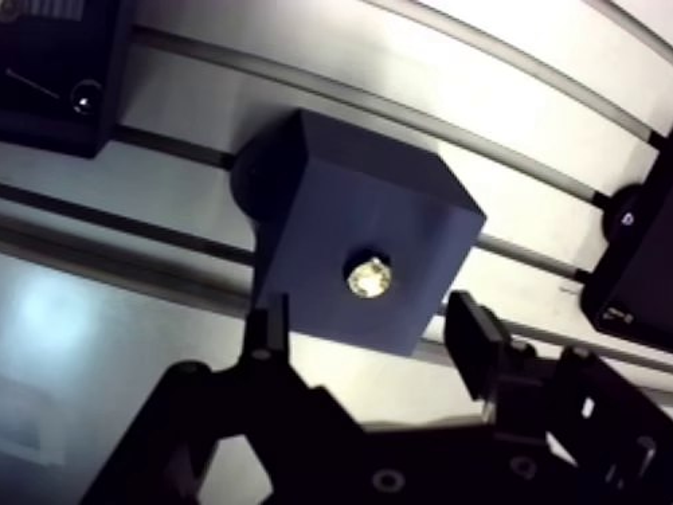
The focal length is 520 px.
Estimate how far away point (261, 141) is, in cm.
24.1
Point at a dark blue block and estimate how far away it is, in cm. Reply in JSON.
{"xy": [349, 195], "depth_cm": 18.4}
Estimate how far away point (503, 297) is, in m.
0.294
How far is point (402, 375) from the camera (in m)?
0.311
